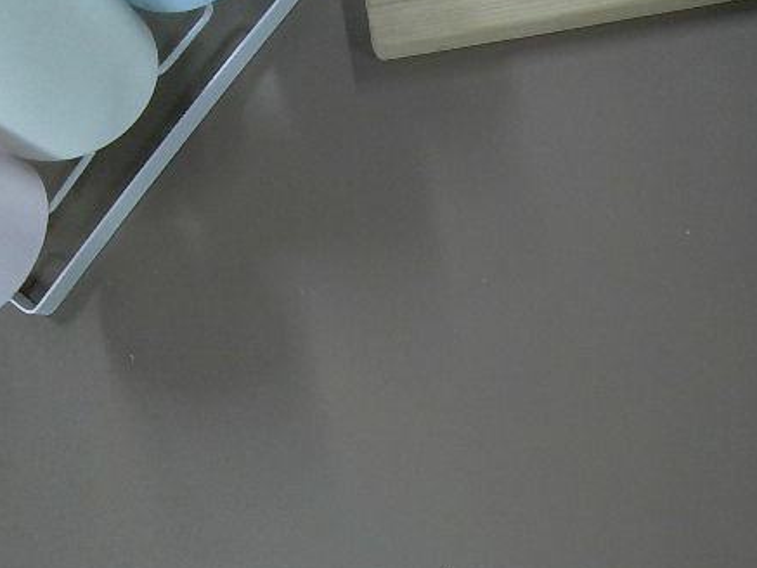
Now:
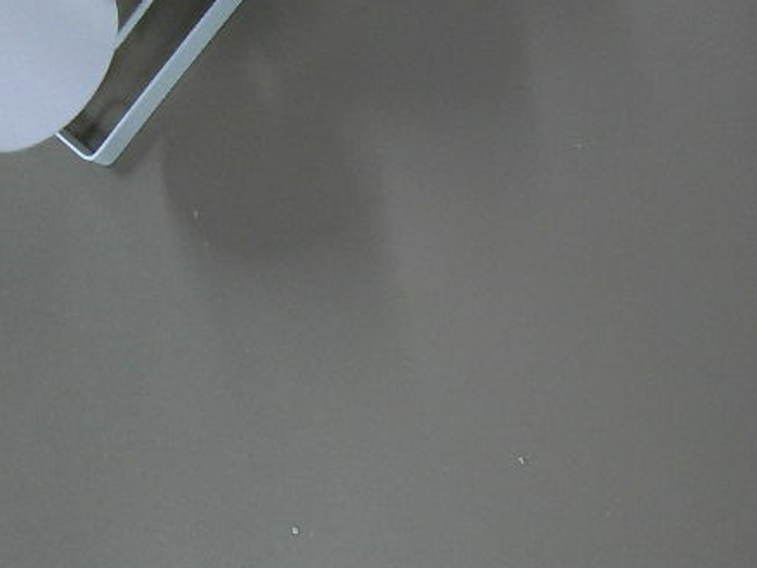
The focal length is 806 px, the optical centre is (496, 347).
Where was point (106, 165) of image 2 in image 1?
[47, 315]
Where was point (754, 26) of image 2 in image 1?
[635, 169]
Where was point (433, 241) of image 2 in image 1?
[356, 373]
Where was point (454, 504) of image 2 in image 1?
out of view
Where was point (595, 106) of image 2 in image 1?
[497, 244]
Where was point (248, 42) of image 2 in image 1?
[178, 198]
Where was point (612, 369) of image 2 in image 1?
[526, 483]
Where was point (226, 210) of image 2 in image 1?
[161, 352]
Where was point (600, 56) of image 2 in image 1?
[499, 200]
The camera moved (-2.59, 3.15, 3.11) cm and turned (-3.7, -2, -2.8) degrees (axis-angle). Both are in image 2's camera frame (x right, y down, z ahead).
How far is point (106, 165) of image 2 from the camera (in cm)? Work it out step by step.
In image 1: (47, 315)
Lens distortion: small
With the camera's turn undone = (47, 315) rotated by (3.7, 2, 2.8) degrees = (84, 243)
Parallax in y = 243 - 165 = 78 px
Pixels from centre = 243 - 347 = -104 px
Depth = (focal length · move down - pixels from centre · move ahead) / parallax = (806 · 3.15 - (-104) · 3.11) / 78 = (2538.9 - (-323.44)) / 78 = 2862.34 / 78 = 36.7 cm
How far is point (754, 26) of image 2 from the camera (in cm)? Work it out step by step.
In image 1: (635, 169)
Lens distortion: small
With the camera's turn undone = (635, 169) rotated by (3.7, 2, 2.8) degrees = (677, 120)
Parallax in y = 120 - 26 = 94 px
Pixels from centre = 120 - 347 = -227 px
Depth = (focal length · move down - pixels from centre · move ahead) / parallax = (806 · 3.15 - (-227) · 3.11) / 94 = (2538.9 - (-705.97)) / 94 = 3244.87 / 94 = 34.5 cm
